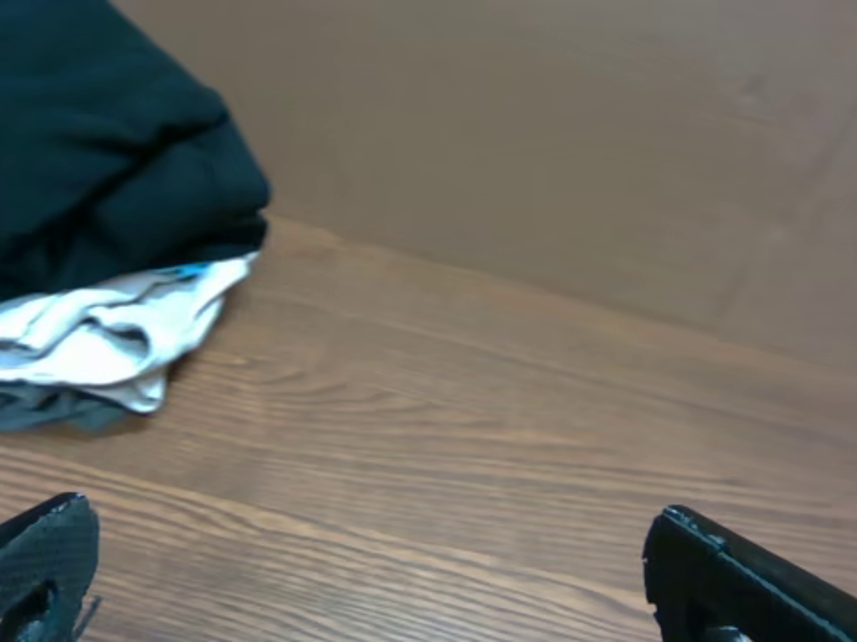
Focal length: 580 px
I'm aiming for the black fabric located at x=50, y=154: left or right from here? left
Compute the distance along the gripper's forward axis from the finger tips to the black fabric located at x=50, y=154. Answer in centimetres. 21.6 cm
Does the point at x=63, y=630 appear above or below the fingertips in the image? below
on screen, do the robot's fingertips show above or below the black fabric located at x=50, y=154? below
